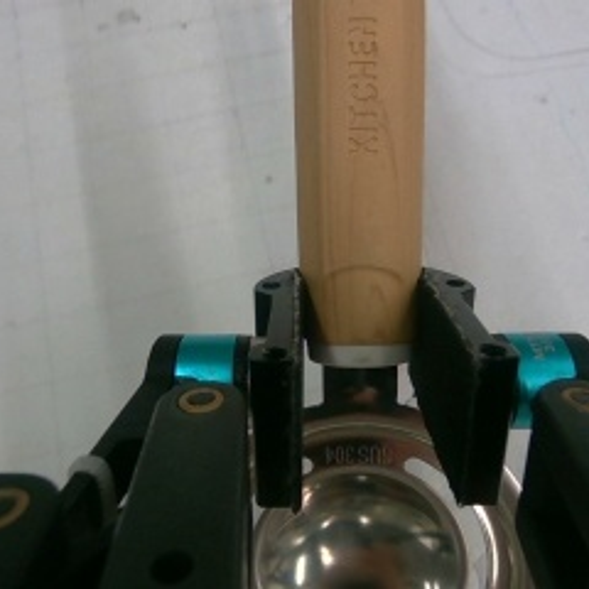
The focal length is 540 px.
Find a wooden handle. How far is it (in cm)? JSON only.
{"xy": [357, 35], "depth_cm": 9.3}
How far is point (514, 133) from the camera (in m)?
0.177
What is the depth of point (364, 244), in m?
0.097
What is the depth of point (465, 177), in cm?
17.3
